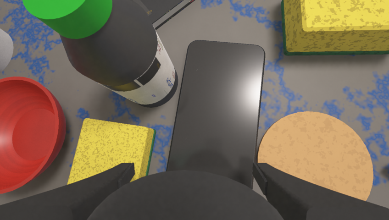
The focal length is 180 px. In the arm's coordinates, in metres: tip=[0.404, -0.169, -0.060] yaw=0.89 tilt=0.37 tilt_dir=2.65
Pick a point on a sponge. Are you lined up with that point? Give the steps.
Sponge: pixel (111, 148)
Spot straight below the gripper: (197, 163)
Offset right in the picture ≈ -0.068 m
Offset up in the picture ≈ 0.012 m
Picture right, in the arm's axes = (cos(yaw), sin(yaw)) = (cos(0.89), sin(0.89)) = (0.629, 0.777)
Picture up, in the arm's axes = (-sin(yaw), cos(yaw)) = (-0.777, 0.629)
Move = offset right * picture right + offset up * picture up = -0.068 * (0.629, 0.777) + 0.012 * (-0.777, 0.629) = (-0.052, -0.045) m
New position = tip + move = (0.404, -0.169) + (-0.052, -0.045) = (0.352, -0.214) m
Length of the move = sqrt((-0.052)^2 + (-0.045)^2) = 0.069 m
Lined up (within 0.02 m)? 0.069 >= 0.02, so no
